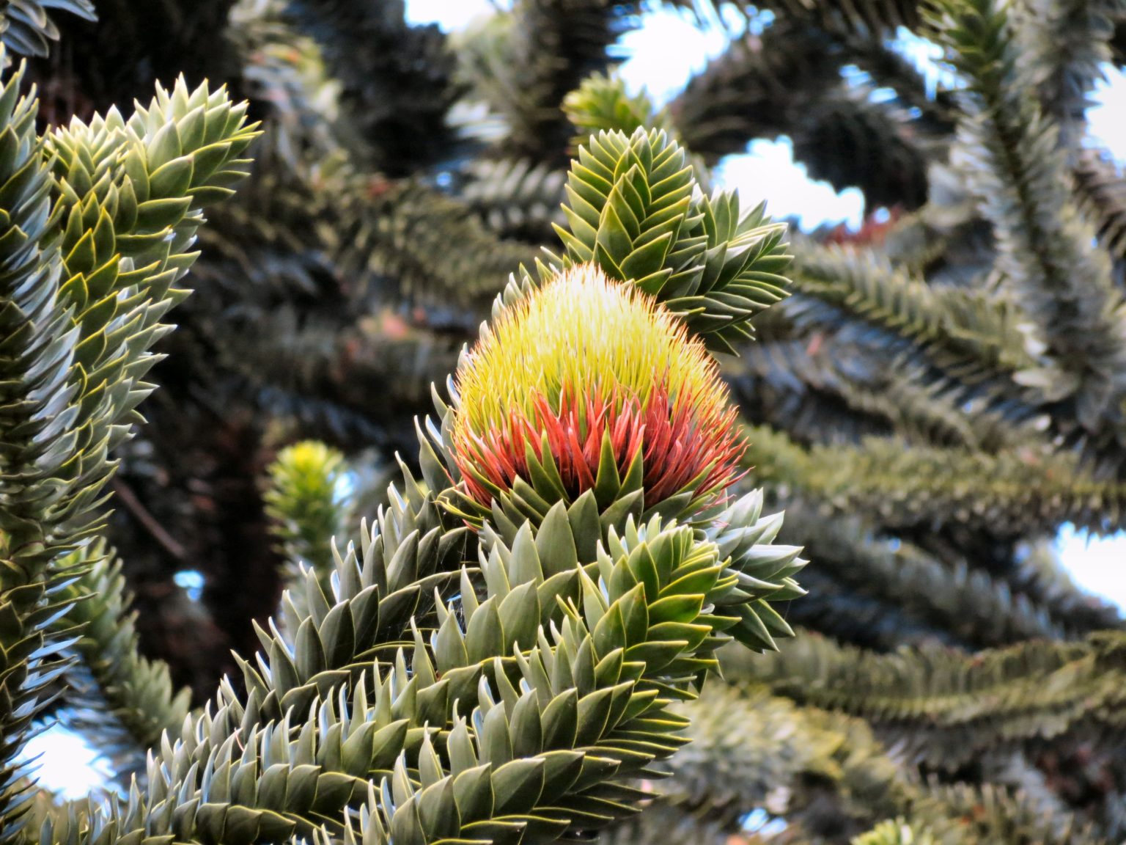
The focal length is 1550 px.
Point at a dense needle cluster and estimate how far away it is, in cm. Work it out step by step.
Pixel: (594, 395)
Opposite edges: (458, 378), (733, 414)
Size in pixels = √((733 - 458)² + (414 - 378)²) = 277 px
True size ≈ 12.0 cm
Depth = focal length × true size / size in pixels = 1550 × 12.0 / 277 = 67.1 cm
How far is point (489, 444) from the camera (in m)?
0.675
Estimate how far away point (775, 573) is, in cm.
70.5
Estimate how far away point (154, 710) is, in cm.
98.7
